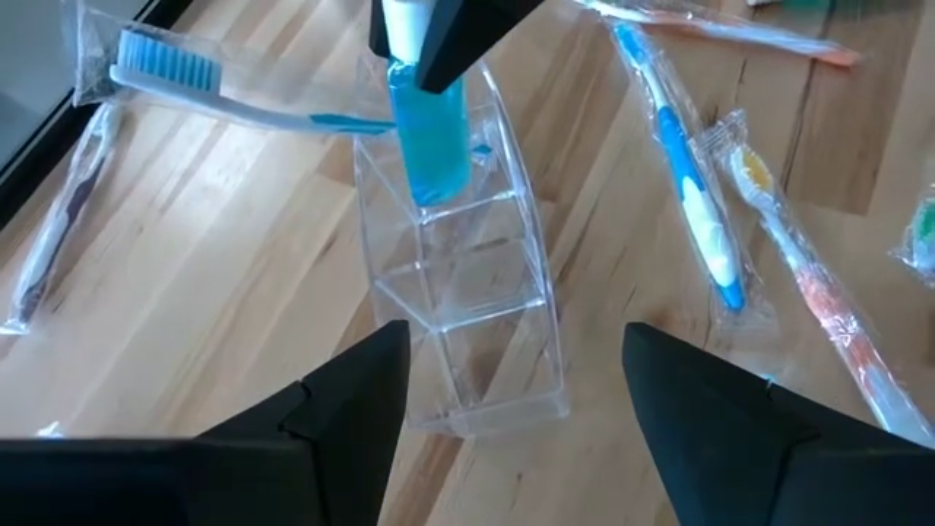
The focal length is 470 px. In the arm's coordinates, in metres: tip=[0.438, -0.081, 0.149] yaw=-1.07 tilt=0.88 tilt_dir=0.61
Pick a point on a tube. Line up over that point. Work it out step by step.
Tube: pixel (431, 130)
Where the gripper would land: (531, 444)
Error right in the picture ~ -0.028 m
Error up in the picture ~ 0.099 m
Picture right, in the arm's axes = (cos(yaw), sin(yaw)) = (cos(-1.07), sin(-1.07)) = (0.480, -0.877)
Picture up, in the arm's axes = (-sin(yaw), cos(yaw)) = (0.877, 0.480)
Move = error right * picture right + error up * picture up = -0.028 * (0.480, -0.877) + 0.099 * (0.877, 0.480) = (0.073, 0.072) m
New position = tip + move = (0.438, -0.081) + (0.073, 0.072) = (0.511, -0.009) m
Distance to move = sqrt(0.073**2 + 0.072**2) = 0.103 m
Already lined up (within 0.02 m)? 0.103 >= 0.02, so no
